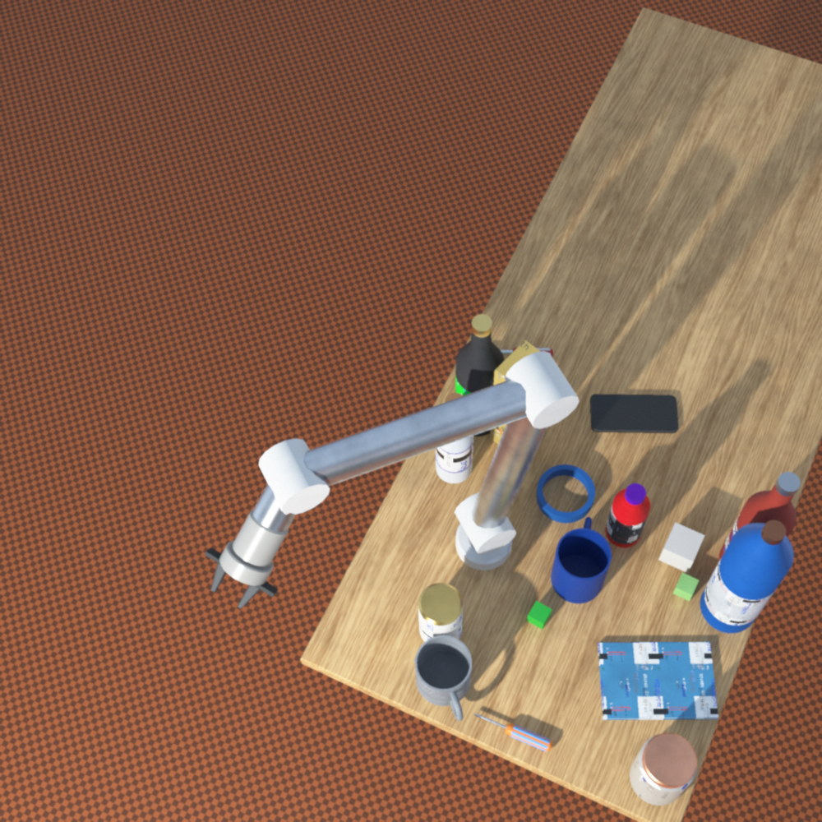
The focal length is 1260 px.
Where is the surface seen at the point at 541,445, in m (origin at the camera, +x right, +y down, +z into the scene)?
(0.217, 0.058, 2.098)

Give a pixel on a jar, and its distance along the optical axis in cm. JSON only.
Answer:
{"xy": [663, 768], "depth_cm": 172.6}

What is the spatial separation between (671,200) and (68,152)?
1.95 m

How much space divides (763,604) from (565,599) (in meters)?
0.30

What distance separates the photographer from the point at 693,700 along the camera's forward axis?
1884mm

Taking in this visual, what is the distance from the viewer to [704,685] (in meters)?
1.89

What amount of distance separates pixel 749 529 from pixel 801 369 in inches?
20.19

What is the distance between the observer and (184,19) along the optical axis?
12.474 ft

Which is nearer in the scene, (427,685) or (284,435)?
(427,685)

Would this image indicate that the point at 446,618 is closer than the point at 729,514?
Yes

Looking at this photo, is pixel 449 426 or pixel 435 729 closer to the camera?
pixel 449 426

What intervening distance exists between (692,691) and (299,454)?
725 millimetres

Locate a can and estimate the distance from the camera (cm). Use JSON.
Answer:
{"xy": [440, 611], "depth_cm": 184.1}

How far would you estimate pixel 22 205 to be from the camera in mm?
3492

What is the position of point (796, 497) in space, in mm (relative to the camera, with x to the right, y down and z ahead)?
(627, 141, 2044)

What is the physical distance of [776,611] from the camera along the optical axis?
2.90 metres

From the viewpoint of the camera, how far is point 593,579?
73.96 inches

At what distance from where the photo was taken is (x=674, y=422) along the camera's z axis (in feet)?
6.90

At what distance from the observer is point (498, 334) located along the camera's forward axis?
7.217 feet
